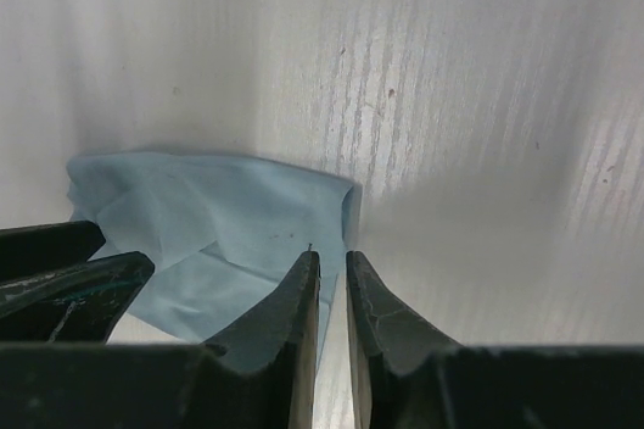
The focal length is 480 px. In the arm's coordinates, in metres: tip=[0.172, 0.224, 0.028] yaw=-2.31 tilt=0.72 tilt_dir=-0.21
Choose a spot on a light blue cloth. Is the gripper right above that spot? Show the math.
Light blue cloth: at (223, 223)
Where the gripper would land: (355, 240)
Offset right in the image: about -0.053 m
Offset up in the image: about 0.000 m
Image right, in the arm's axes = (cos(yaw), sin(yaw)) = (cos(-2.31), sin(-2.31)) = (-0.674, -0.739)
Image up, in the arm's axes = (-sin(yaw), cos(yaw)) = (0.739, -0.674)
Move = offset right * image right + offset up * image up = -0.053 * (-0.674, -0.739) + 0.000 * (0.739, -0.674) = (0.036, 0.039) m
Target = tip + move = (0.172, 0.224) + (0.036, 0.039) = (0.208, 0.263) m
Distance to move = sqrt(0.036^2 + 0.039^2) = 0.053 m
Lined up (within 0.02 m)? 0.053 >= 0.02, so no
